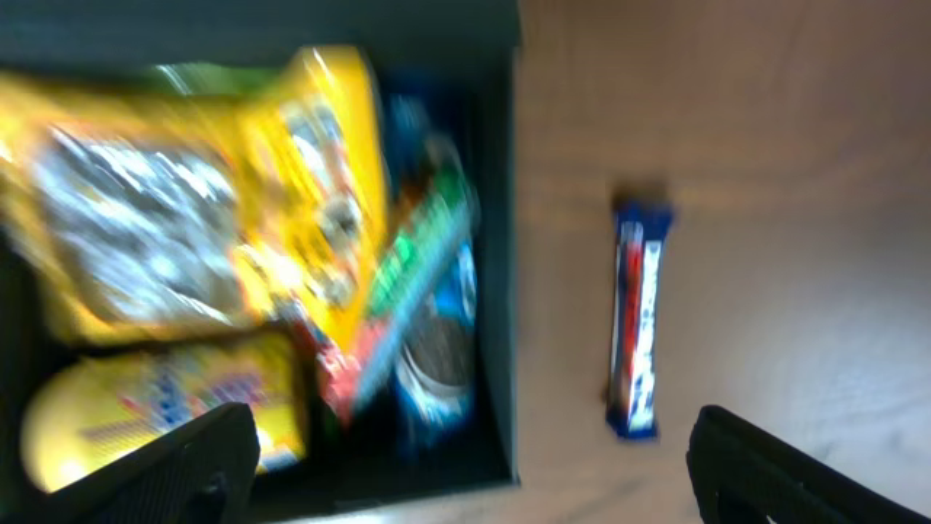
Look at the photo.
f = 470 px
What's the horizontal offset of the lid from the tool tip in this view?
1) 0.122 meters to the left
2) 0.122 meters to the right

1

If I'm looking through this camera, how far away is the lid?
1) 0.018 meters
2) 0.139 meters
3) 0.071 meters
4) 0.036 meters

2

